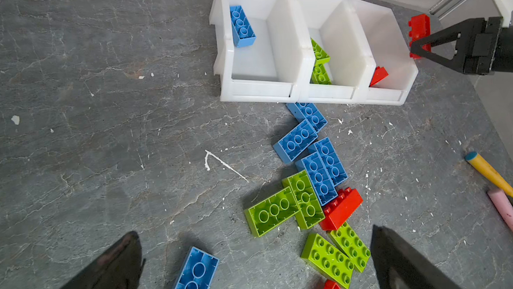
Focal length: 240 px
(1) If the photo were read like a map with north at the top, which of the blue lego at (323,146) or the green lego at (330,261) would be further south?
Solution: the green lego
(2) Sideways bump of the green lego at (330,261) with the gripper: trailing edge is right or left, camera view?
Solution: left
